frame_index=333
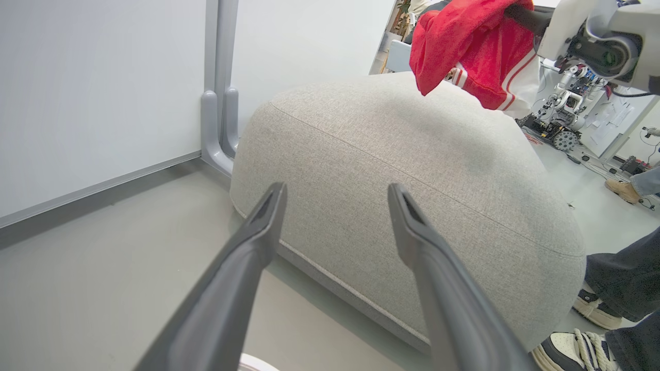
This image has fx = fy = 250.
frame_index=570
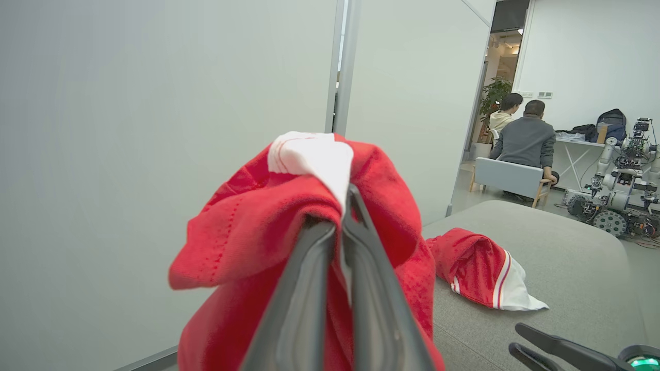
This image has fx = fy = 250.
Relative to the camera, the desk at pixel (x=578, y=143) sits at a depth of 115.2 inches.
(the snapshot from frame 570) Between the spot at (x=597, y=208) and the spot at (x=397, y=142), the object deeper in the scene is the spot at (x=597, y=208).
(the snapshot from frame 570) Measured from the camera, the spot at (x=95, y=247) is 17.7 inches away.
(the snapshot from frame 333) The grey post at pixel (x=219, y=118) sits 25.9 inches from the camera.
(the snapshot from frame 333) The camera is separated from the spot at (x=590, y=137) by 107.4 inches.
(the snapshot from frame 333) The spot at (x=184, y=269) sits 18.3 inches from the camera.
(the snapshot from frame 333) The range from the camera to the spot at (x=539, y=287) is 11.3 inches.
